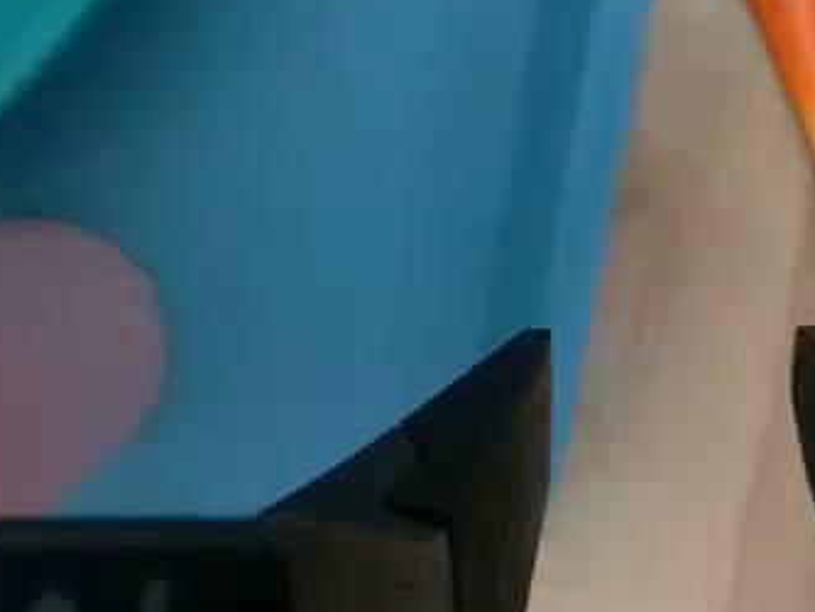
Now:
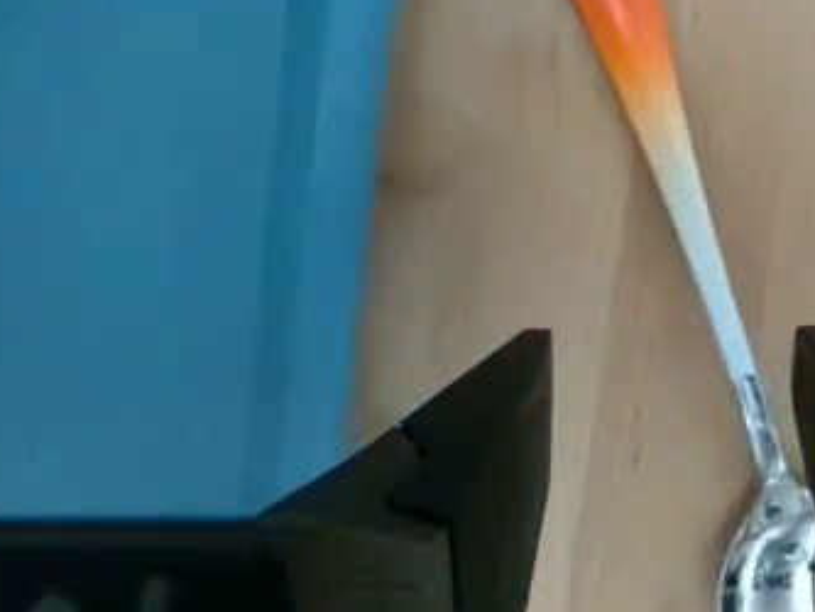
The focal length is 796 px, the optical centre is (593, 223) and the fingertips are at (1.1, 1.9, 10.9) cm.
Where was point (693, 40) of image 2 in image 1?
out of view
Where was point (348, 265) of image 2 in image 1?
[585, 265]
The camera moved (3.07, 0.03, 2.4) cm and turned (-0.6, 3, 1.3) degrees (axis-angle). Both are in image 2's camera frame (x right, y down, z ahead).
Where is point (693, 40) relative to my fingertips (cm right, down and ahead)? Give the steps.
Match in image 1: out of view, so can't triangulate
Depth ~ 14.6 cm
Right of the camera = (x - centre x) * depth / focal length = (693 - 593) * 14.6 / 796 = 1.8 cm
Down from the camera = (y - centre y) * depth / focal length = (40 - 223) * 14.6 / 796 = -3.4 cm
From the fingertips = (right, down, depth) - fingertips = (1.8, -3.4, 14.6) - (1.1, 1.9, 10.9) = (0.7, -5.3, 3.7) cm
Between the fingers? no
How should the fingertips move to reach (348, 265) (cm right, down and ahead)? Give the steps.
Match in image 1: (585, 265)
Lens distortion: small
With the camera's turn undone = (585, 265) rotated by (0.6, -3, -1.3) degrees = (544, 257)
Shift in x = 544 - 348 = 196 px
Pixels from centre = 544 - 593 = -49 px
Depth = (focal length * move right - pixels from centre * move ahead) / shift = (796 * 3.07 - (-49) * 2.4) / 196 = (2443.72 - (-117.6)) / 196 = 2561.32 / 196 = 13.1 cm
Right of the camera = (x - centre x) * depth / focal length = (348 - 593) * 13.1 / 796 = -4.0 cm
Down from the camera = (y - centre y) * depth / focal length = (265 - 223) * 13.1 / 796 = 0.7 cm
From the fingertips = (right, down, depth) - fingertips = (-4.0, 0.7, 13.1) - (1.1, 1.9, 10.9) = (-5.1, -1.2, 2.2) cm
Between the fingers? no
